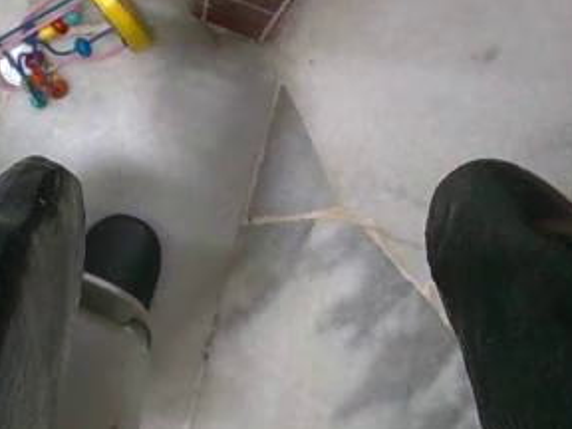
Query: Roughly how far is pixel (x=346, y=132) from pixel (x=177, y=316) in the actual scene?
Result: 8.0 in
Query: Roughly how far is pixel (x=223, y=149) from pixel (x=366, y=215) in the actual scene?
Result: 5.1 in
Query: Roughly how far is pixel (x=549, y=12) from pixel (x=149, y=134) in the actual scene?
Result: 13.5 in
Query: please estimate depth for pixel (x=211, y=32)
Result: 25.7 in
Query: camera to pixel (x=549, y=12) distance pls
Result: 27.0 in
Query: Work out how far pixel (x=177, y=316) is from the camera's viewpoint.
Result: 26.0 in
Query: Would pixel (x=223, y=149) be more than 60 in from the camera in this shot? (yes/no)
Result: no
